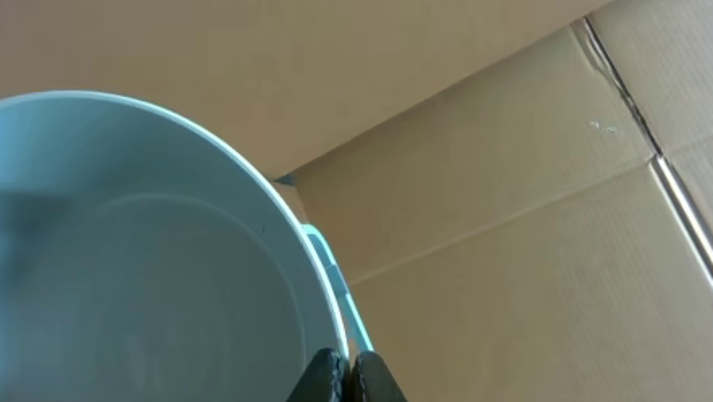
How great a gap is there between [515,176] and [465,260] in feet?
0.424

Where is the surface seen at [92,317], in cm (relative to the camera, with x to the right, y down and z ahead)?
(-7.0, 3.1, 13.8)

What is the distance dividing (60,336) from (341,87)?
41.7 cm

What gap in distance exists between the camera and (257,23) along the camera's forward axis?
376mm

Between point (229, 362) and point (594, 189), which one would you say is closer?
point (229, 362)

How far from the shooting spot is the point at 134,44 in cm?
34.6

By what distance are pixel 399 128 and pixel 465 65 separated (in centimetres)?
16.5

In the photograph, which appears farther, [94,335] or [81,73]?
[81,73]

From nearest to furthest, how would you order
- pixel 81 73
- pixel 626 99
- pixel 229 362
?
pixel 229 362, pixel 81 73, pixel 626 99

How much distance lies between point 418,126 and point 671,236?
0.342m

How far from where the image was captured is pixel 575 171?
67.0 centimetres

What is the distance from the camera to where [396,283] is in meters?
0.736

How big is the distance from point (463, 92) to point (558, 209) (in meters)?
0.196

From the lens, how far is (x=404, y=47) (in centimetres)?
49.4

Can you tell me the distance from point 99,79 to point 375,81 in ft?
0.882

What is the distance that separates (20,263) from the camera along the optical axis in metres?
0.134

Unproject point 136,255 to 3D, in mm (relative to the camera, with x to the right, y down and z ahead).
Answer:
(-59, 15, 140)

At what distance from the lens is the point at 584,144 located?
26.26 inches

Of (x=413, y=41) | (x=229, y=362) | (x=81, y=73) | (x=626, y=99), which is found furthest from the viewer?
(x=626, y=99)

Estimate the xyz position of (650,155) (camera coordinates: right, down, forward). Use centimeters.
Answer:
(36.2, -5.6, 64.7)

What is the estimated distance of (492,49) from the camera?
0.580m

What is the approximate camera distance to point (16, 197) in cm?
12.4

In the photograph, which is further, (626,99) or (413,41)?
(626,99)
